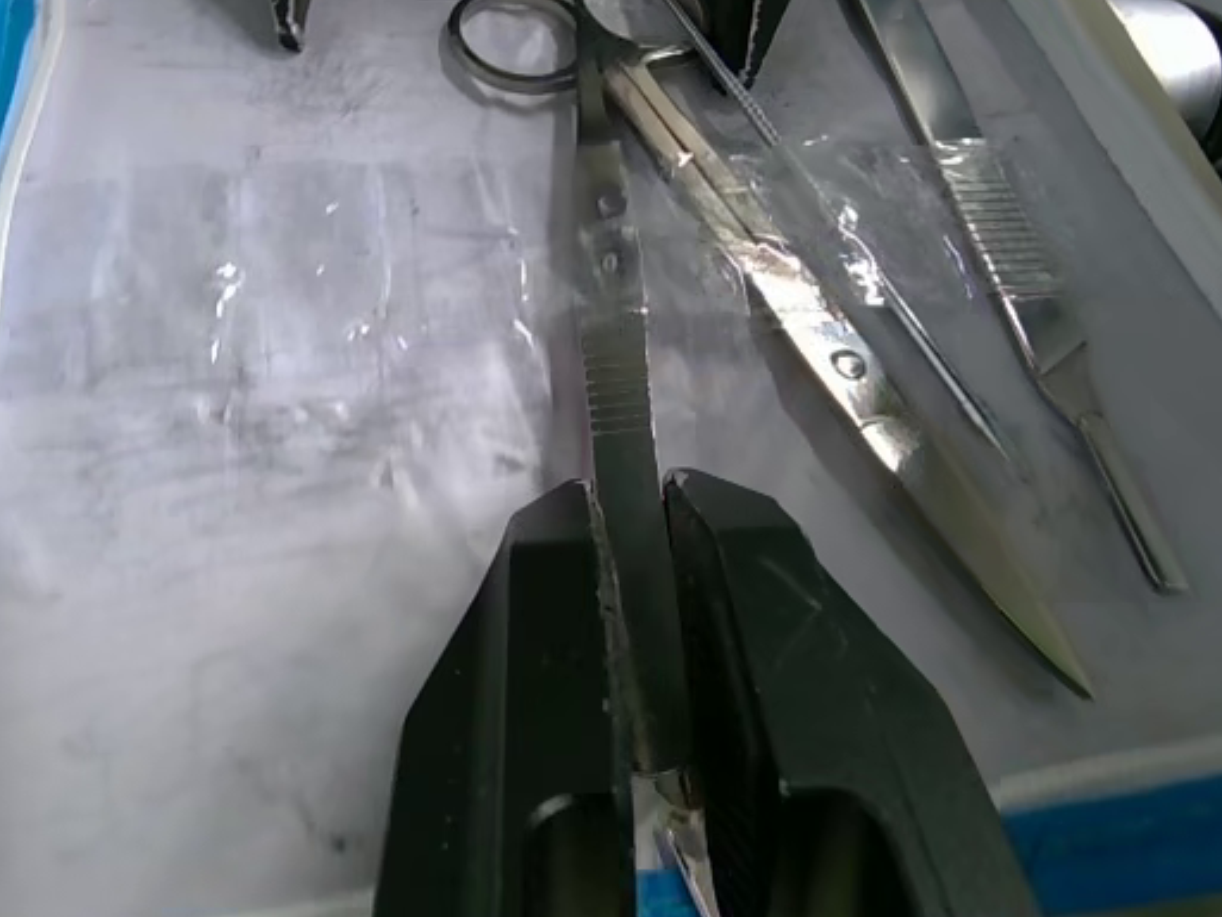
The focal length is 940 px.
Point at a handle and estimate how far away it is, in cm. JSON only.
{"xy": [1139, 520], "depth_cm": 11.5}
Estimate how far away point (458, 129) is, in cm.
14.8
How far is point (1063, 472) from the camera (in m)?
0.120
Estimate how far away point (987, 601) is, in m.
0.110
